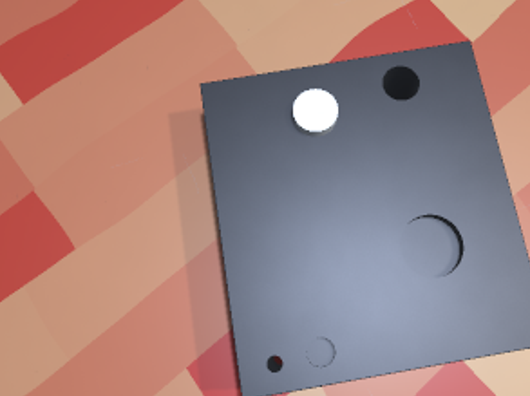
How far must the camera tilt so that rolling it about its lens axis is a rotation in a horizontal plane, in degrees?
13
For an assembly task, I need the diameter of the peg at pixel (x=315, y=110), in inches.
1
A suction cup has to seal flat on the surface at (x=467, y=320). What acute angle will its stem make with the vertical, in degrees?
0
